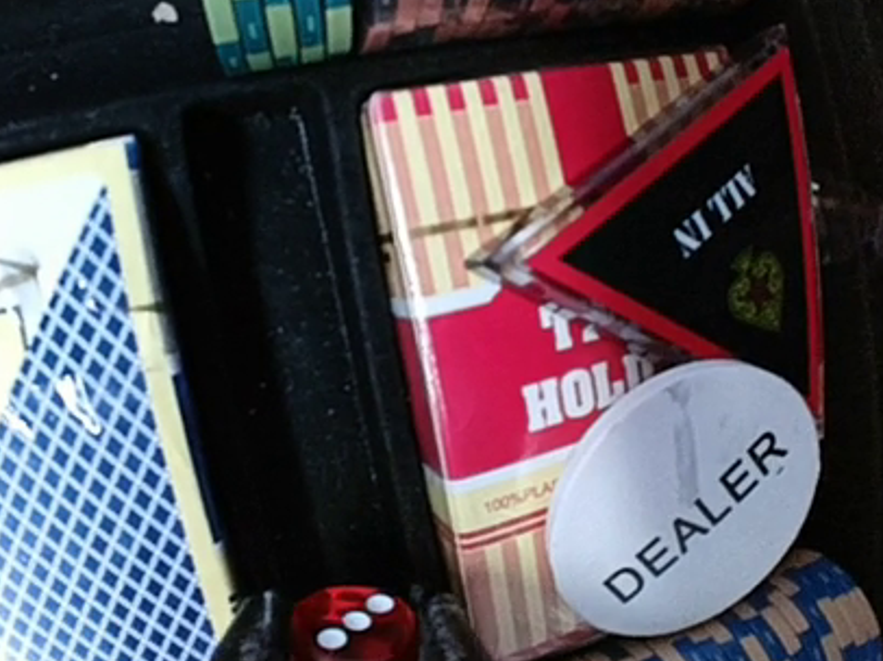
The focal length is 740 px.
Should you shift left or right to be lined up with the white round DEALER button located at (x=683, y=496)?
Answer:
right
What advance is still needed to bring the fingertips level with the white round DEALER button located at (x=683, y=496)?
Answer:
1.0 centimetres
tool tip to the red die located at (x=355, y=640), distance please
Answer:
1.4 centimetres
